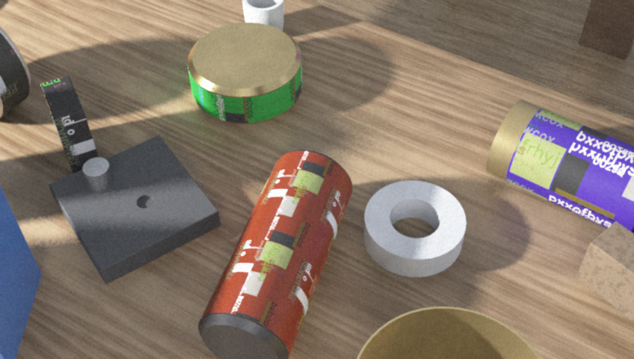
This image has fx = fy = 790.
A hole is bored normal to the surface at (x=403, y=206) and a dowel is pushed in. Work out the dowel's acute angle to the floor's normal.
90°
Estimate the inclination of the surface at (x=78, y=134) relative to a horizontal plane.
90°
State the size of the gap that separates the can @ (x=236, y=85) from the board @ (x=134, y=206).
44 millimetres
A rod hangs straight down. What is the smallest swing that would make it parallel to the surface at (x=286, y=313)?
38°
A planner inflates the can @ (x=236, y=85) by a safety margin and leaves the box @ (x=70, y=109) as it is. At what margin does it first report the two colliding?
82 millimetres
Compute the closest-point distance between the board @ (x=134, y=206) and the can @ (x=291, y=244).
28 millimetres
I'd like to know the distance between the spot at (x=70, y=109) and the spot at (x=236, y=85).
115 millimetres
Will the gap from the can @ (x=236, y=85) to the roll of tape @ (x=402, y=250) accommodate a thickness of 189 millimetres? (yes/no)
no
